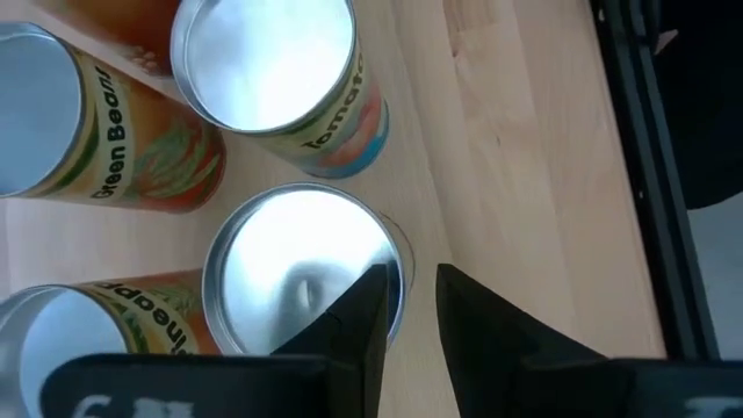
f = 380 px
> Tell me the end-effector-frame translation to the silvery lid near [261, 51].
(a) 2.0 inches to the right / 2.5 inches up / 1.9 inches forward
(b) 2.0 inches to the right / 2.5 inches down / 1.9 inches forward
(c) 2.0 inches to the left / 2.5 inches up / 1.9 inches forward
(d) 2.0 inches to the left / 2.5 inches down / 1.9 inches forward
(c) 2.0 inches to the left / 2.5 inches up / 1.9 inches forward
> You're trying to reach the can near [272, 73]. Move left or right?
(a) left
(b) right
(a) left
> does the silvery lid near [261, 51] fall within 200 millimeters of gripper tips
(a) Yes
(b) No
(a) Yes
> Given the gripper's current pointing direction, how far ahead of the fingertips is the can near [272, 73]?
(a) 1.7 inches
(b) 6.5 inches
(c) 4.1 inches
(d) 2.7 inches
(a) 1.7 inches
